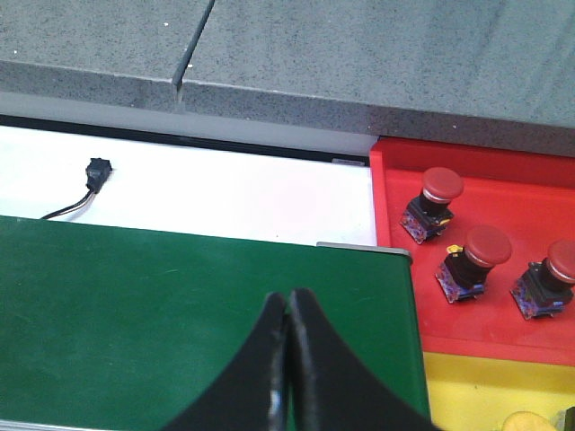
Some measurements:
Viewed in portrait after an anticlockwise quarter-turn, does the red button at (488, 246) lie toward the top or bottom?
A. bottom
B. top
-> B.
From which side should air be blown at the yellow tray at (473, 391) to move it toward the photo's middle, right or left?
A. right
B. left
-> A.
